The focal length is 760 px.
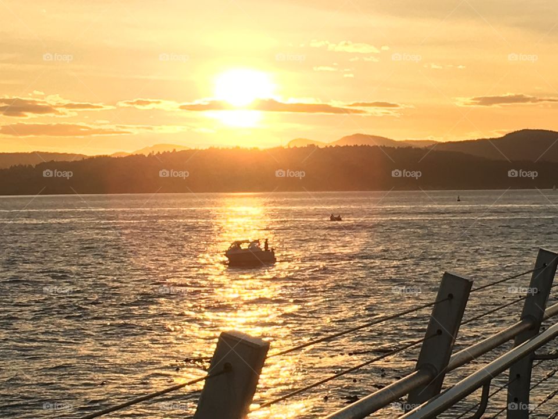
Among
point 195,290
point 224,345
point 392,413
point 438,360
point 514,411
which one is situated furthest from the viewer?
point 195,290

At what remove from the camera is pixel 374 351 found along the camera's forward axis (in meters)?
37.9

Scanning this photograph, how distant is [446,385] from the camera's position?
3222 centimetres

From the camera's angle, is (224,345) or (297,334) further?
(297,334)

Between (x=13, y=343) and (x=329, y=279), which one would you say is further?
(x=329, y=279)

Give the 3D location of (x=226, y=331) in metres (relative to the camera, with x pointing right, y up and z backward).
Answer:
(-0.16, -0.38, -2.36)

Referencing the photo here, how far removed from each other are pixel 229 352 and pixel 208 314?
51439 mm

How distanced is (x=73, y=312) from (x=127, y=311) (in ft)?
12.5

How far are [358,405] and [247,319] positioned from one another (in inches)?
1902

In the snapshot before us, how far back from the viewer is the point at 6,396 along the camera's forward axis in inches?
1297

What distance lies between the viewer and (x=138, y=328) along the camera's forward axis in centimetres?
4812

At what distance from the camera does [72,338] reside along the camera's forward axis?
45500 millimetres

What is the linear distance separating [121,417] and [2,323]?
24.2m

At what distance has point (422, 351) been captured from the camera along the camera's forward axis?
3.78 m

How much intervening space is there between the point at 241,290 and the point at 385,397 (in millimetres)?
63118

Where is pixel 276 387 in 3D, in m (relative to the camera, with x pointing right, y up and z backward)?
(-0.11, -7.67, -33.03)

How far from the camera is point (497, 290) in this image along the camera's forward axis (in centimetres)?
6050

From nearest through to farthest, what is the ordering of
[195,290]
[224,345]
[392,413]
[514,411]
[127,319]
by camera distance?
[224,345], [514,411], [392,413], [127,319], [195,290]

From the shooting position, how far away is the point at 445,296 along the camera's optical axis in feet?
12.6

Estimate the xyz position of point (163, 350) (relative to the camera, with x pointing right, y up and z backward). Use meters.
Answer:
(-6.15, -7.51, -40.75)

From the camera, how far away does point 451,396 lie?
3.37 metres

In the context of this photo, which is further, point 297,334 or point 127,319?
point 127,319

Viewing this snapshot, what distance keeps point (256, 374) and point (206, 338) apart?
139 feet
